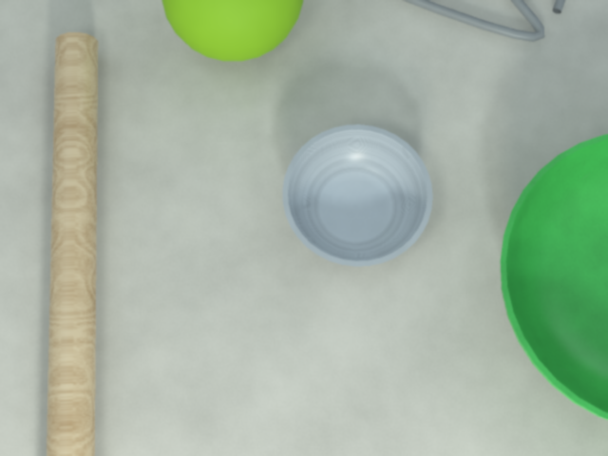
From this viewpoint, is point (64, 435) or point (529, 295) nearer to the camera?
point (64, 435)

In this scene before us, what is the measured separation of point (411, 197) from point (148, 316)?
161 millimetres

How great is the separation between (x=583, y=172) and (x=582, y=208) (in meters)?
0.022

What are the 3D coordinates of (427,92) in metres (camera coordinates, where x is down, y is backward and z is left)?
(-0.080, -0.621, -0.073)

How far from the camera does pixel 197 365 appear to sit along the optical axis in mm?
571

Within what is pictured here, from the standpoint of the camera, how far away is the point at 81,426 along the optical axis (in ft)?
1.765

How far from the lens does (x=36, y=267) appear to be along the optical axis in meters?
0.587

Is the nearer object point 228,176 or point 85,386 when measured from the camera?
point 85,386

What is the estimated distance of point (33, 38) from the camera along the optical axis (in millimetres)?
630

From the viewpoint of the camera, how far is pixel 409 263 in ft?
1.933

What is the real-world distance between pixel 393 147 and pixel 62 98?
0.189 metres

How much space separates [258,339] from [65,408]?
0.109m

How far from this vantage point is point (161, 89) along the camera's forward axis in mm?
620

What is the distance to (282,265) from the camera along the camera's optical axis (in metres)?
0.588

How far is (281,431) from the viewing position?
0.561 metres

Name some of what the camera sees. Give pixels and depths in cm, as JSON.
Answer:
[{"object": "bowl", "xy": [357, 195], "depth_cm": 59.7}]

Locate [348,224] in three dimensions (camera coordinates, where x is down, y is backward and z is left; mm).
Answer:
(-2, -592, -25)
